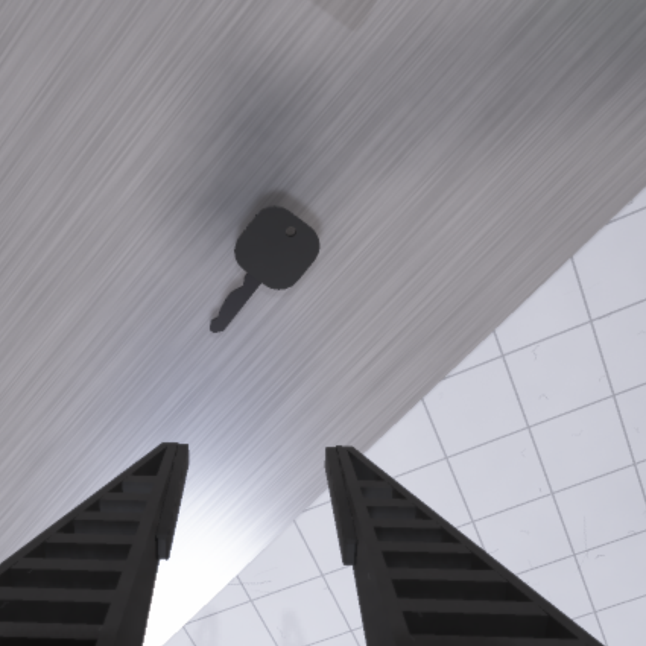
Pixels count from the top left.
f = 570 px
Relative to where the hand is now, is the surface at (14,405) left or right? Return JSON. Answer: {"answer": "left"}
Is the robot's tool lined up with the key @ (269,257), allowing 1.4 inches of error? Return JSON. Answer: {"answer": true}
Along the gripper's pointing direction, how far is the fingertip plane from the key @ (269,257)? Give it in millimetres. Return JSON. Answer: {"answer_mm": 105}
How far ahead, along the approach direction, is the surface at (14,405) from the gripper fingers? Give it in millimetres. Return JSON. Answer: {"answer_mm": 107}
